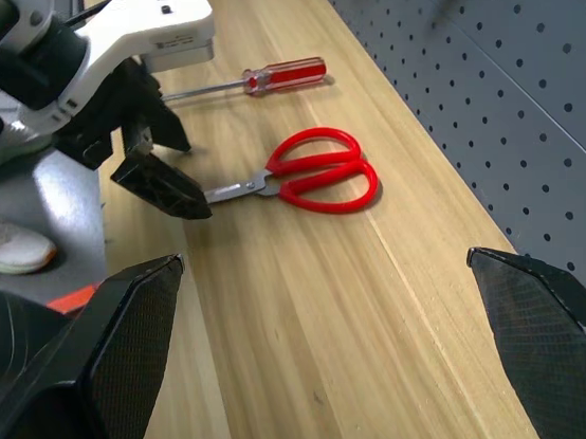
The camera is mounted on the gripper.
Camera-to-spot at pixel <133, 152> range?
approximately 9.4 inches
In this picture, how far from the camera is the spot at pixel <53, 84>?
approximately 8.2 inches
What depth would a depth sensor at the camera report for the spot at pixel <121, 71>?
approximately 9.1 inches
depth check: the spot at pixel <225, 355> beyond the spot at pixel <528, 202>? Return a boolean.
false
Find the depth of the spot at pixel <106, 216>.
approximately 11.8 inches
